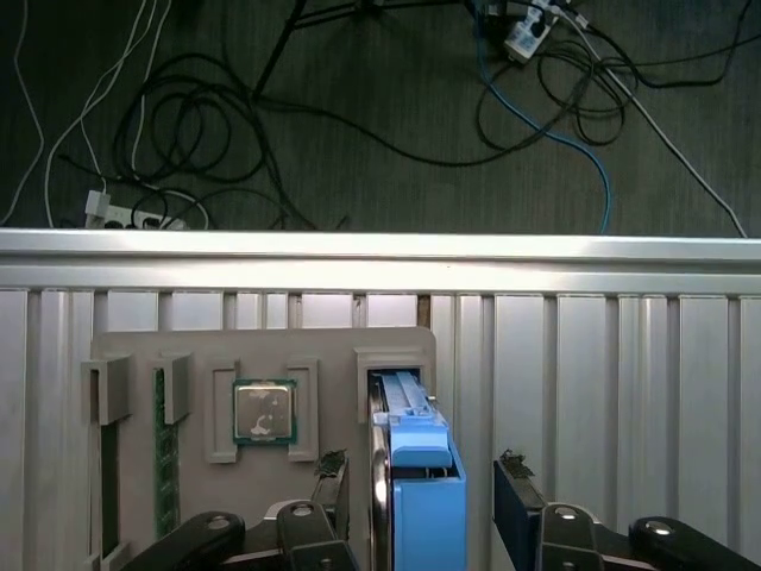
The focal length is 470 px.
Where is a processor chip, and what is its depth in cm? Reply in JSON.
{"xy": [264, 412], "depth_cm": 26.7}
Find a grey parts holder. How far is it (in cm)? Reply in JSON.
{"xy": [263, 350], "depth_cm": 27.9}
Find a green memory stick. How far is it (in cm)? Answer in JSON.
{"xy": [164, 457], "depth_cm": 26.0}
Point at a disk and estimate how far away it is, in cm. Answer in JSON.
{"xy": [419, 477], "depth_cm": 13.4}
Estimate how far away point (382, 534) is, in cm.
13.7
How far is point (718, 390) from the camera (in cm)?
29.5
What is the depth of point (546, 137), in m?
1.137
